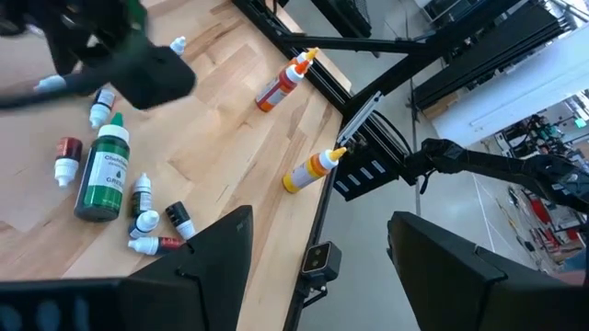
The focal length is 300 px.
1. How far must you still advance to be level with the green bottle at x=98, y=201? Tell me briefly.
13.7 centimetres.
2. lateral/vertical alignment correction for the orange bottle at x=282, y=84
Tell me briefly.
You'd go 3.4 centimetres to the left and 2.1 centimetres up.
3. Along the gripper's pointing direction, would the orange bottle at x=282, y=84 lie beyond a 20 centimetres advance?
Yes.
4. left or right of the gripper, the green bottle at x=98, y=201? Tell me briefly.
Pretty sure it's left.
5. Depth reading at the orange-and-yellow bottle at x=322, y=162? Tell me briefly.
43.2 centimetres or so.
